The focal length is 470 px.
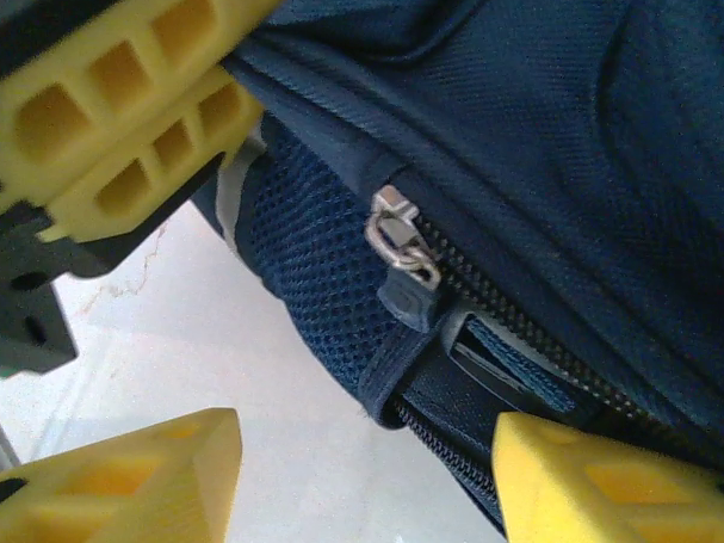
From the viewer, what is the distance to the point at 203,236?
282 millimetres

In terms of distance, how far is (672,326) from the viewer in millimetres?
70

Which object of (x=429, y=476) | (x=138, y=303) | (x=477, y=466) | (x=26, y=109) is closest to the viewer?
(x=26, y=109)

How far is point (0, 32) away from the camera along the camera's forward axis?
0.051 metres

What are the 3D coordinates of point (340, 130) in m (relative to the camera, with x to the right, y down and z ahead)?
(-0.004, -0.025, 0.081)

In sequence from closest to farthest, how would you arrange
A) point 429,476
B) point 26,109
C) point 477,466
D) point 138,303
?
1. point 26,109
2. point 477,466
3. point 429,476
4. point 138,303

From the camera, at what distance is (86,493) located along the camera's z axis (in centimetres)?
6.8

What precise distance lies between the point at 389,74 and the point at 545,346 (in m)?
0.054

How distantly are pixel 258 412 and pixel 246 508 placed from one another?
0.043 m

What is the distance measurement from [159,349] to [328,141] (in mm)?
238

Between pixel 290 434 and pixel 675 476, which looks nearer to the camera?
pixel 675 476

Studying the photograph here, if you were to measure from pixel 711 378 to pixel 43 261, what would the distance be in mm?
109

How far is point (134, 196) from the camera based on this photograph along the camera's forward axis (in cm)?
8.7

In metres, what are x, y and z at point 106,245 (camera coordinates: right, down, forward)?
(-0.049, -0.005, 0.089)

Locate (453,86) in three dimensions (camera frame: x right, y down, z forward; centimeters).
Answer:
(1.6, -3.3, 8.1)

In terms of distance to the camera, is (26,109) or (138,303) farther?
(138,303)

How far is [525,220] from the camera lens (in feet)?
0.244

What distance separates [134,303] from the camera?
30.5cm

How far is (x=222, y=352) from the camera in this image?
0.815ft

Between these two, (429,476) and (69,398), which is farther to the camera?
(69,398)

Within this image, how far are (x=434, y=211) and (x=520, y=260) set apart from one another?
0.052ft

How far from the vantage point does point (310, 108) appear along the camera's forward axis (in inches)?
3.24

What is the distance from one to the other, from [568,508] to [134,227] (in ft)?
0.289
